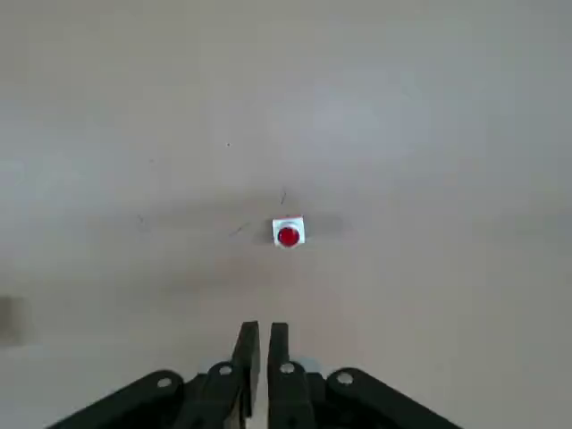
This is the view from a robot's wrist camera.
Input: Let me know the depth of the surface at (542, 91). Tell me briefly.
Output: Approximately 43.0 cm.
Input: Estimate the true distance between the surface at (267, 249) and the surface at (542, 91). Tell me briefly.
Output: Roughly 40.3 cm.
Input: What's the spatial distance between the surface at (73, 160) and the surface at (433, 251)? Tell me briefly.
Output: About 49.5 cm.
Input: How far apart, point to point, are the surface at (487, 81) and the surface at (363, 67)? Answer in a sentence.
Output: The distance is about 15.7 cm.
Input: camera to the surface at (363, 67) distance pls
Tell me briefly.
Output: Maybe 43.0 cm.
